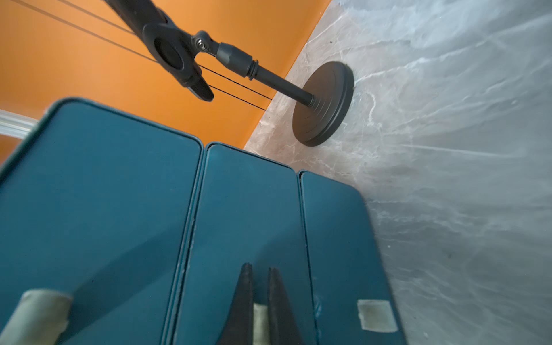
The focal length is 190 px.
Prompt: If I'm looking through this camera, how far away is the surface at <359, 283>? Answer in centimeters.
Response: 13.1 cm.

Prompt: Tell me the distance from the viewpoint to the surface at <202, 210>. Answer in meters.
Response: 0.105 m.

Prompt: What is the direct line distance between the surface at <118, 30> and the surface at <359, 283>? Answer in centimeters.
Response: 56.7 cm.

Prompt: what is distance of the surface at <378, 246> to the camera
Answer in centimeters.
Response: 16.4 cm.

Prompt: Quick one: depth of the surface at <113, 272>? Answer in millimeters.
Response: 79 mm.

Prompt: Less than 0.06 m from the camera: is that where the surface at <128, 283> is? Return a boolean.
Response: False

